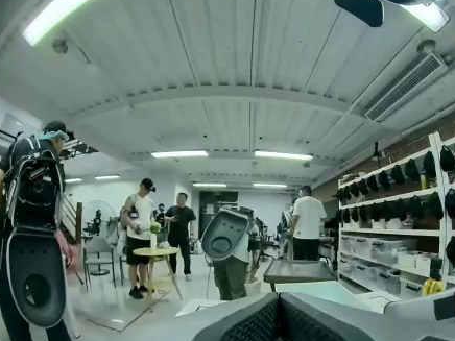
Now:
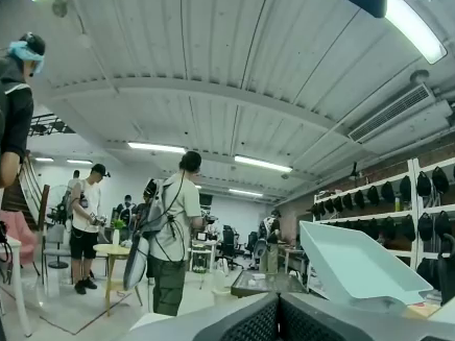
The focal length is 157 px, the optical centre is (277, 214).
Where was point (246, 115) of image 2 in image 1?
[260, 110]
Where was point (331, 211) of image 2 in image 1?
[356, 194]
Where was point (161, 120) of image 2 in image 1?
[179, 128]
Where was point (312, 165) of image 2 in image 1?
[333, 149]
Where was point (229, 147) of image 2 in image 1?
[247, 143]
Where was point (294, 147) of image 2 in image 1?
[312, 134]
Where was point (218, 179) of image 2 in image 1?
[241, 176]
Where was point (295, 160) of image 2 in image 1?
[315, 146]
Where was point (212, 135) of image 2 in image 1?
[230, 134]
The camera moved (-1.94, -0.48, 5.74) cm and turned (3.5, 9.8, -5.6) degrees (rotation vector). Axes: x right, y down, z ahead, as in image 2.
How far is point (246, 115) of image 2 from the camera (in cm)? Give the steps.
Same point in image 1: (260, 110)
Lens distortion: too large to triangulate
Depth by eye ≈ 238.3 cm
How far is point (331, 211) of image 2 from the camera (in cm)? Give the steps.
Same point in image 1: (356, 194)
Lens distortion: too large to triangulate
Depth by eye ≈ 286.2 cm
